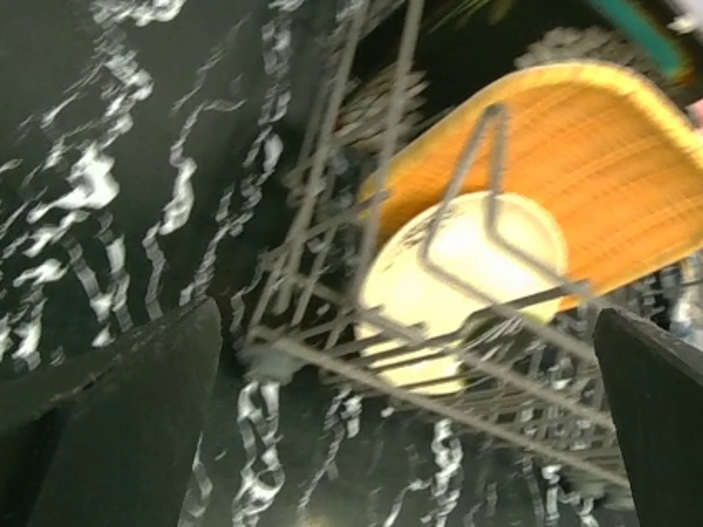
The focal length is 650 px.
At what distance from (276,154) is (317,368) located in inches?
6.31

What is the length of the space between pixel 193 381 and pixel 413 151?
24.4 cm

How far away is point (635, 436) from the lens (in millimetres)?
121

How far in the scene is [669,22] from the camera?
401 mm

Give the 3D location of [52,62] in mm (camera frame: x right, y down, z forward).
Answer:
(-182, -123, 408)

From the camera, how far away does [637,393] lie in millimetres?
120

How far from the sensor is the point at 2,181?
37.6 centimetres

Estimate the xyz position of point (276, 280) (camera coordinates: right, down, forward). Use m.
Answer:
(-0.050, 0.011, 0.449)

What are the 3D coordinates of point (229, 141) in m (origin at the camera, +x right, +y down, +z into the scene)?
(-0.085, -0.087, 0.467)

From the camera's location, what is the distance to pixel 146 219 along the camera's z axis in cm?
41.8

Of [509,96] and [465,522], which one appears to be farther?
[465,522]

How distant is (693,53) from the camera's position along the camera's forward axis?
41.7 cm

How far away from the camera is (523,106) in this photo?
12.68 inches

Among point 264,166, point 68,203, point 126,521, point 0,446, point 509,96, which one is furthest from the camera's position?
point 264,166

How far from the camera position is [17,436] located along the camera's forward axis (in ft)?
0.26

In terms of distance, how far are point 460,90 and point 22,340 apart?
301 mm

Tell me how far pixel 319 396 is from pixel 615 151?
25.4 cm

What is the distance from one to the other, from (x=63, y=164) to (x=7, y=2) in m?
0.10

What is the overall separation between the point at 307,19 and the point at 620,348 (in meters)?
0.48

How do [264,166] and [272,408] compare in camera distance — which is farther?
[264,166]

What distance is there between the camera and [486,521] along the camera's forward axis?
51.2 centimetres

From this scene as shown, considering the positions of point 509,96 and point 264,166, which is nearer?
point 509,96

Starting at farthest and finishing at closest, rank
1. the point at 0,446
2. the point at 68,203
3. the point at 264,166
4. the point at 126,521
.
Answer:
the point at 264,166 > the point at 68,203 > the point at 126,521 > the point at 0,446
